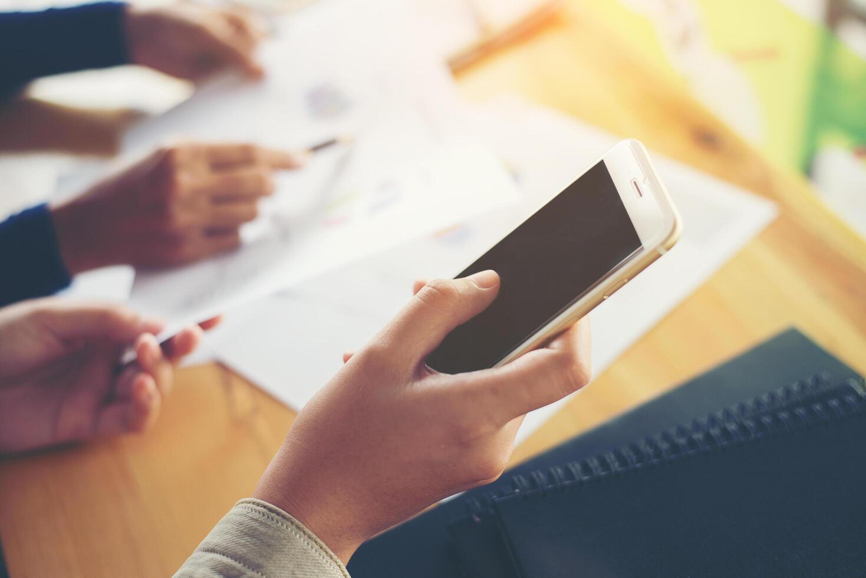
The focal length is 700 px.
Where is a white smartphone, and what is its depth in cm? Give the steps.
Pixel: (565, 259)
Endpoints: (443, 372), (657, 176)
Span in pixels = sqrt((657 - 443)^2 + (372 - 176)^2) = 290 px
True span ≈ 11.6 cm
Distance = focal length * true span / span in pixels = 700 * 11.6 / 290 = 28.0 cm
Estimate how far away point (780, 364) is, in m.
0.324
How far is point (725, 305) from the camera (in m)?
0.349
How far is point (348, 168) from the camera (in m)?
0.408
